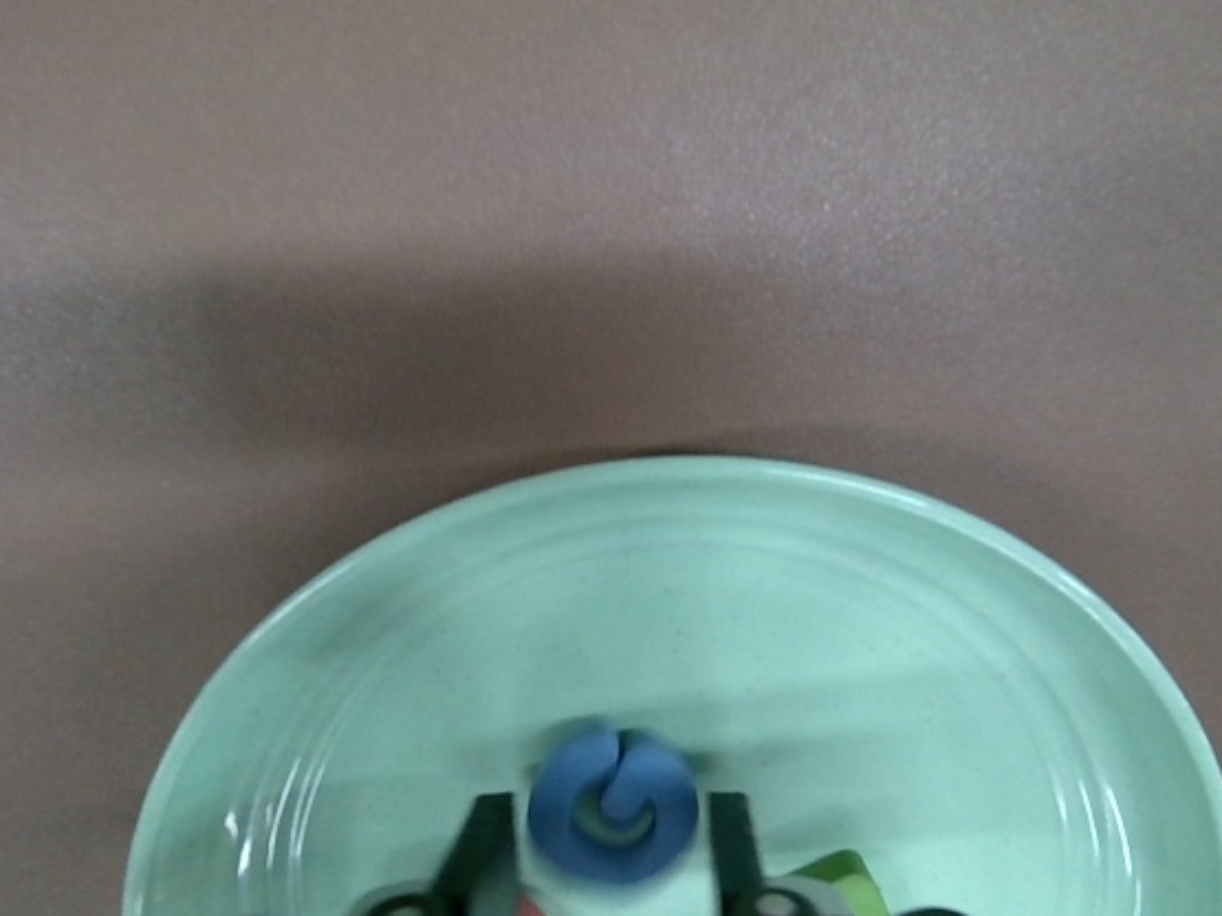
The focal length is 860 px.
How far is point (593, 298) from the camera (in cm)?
14.3
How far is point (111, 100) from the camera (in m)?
0.132
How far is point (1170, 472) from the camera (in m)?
0.154
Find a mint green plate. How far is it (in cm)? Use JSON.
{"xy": [921, 701], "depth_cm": 16.0}
